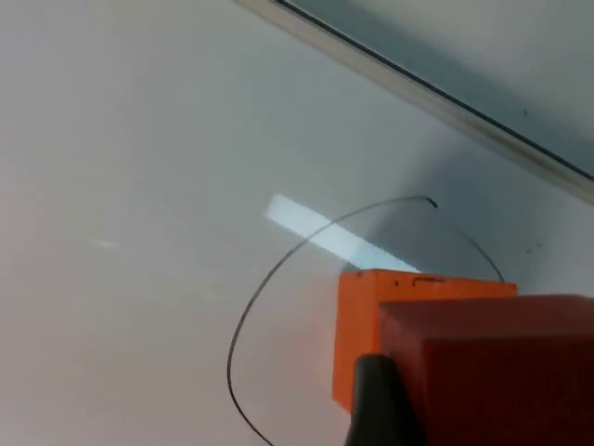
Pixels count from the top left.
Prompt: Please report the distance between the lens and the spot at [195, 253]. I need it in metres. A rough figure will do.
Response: 0.23

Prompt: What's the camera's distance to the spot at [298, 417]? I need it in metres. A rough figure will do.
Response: 0.23

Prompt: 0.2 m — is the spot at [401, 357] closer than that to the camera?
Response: Yes.

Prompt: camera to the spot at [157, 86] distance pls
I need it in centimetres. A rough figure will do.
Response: 24

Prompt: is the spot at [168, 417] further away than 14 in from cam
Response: No.

